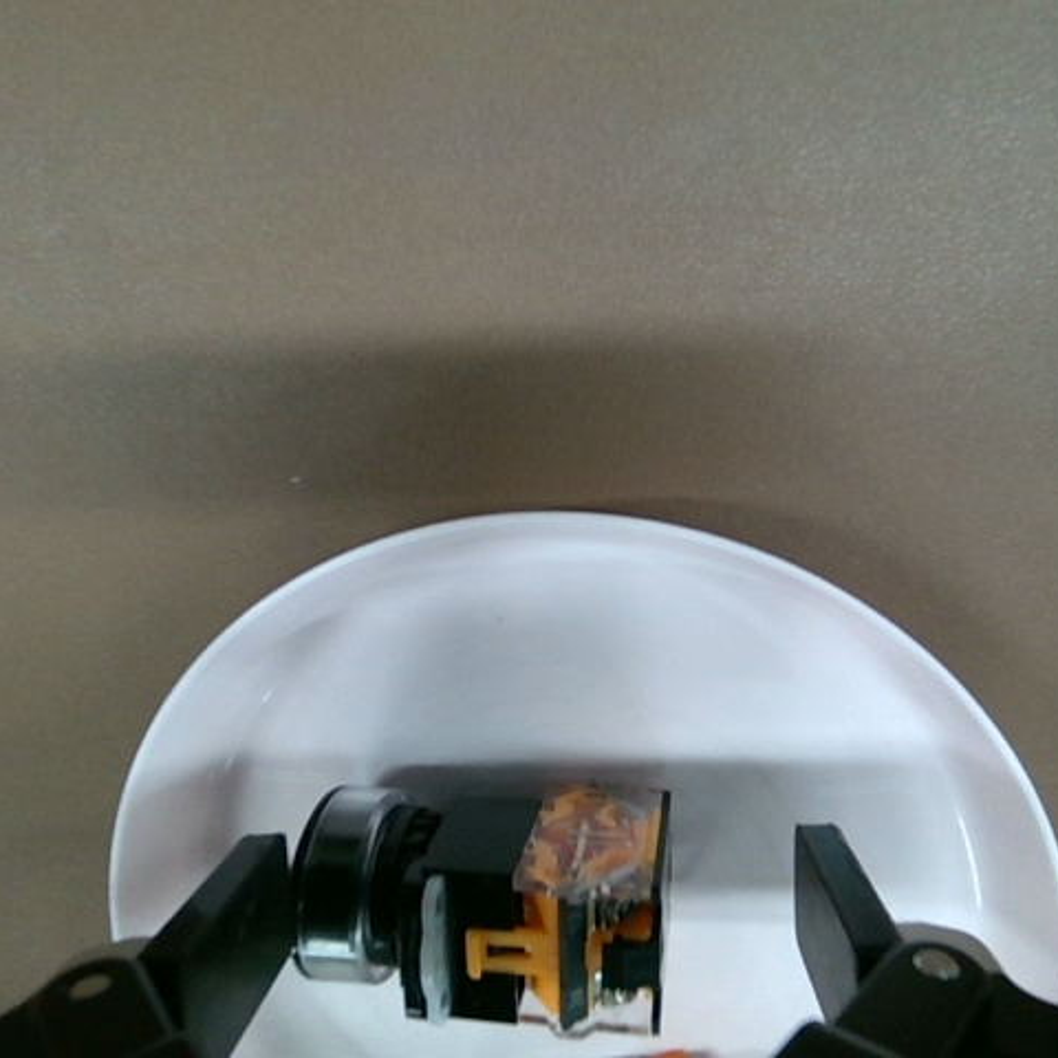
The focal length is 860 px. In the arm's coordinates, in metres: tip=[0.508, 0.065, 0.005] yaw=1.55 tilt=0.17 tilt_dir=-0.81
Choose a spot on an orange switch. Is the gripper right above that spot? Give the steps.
Orange switch: pixel (530, 904)
Where the gripper would land: (543, 842)
Gap right in the picture: about 0.001 m
Gap up in the picture: about 0.001 m
Picture right, in the arm's axes = (cos(yaw), sin(yaw)) = (cos(1.55), sin(1.55)) = (0.021, 1.000)
Picture up, in the arm's axes = (-sin(yaw), cos(yaw)) = (-1.000, 0.021)
Move = gap right * picture right + gap up * picture up = 0.001 * (0.021, 1.000) + 0.001 * (-1.000, 0.021) = (-0.001, 0.001) m
Goal = tip + move = (0.508, 0.065) + (-0.001, 0.001) = (0.507, 0.066) m
Distance to move = sqrt((-0.001)^2 + 0.001^2) = 0.001 m
Lined up (within 0.02 m)? 0.001 < 0.02, so yes
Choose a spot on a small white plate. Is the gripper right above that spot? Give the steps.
Small white plate: pixel (552, 642)
Where the gripper would land: (543, 842)
Gap right in the picture: about 0.001 m
Gap up in the picture: about 0.038 m
Picture right, in the arm's axes = (cos(yaw), sin(yaw)) = (cos(1.55), sin(1.55)) = (0.021, 1.000)
Picture up, in the arm's axes = (-sin(yaw), cos(yaw)) = (-1.000, 0.021)
Move = gap right * picture right + gap up * picture up = 0.001 * (0.021, 1.000) + 0.038 * (-1.000, 0.021) = (-0.038, 0.002) m
Goal = tip + move = (0.508, 0.065) + (-0.038, 0.002) = (0.470, 0.067) m
Distance to move = sqrt((-0.038)^2 + 0.002^2) = 0.038 m
Lined up (within 0.02 m)? 0.038 >= 0.02, so no
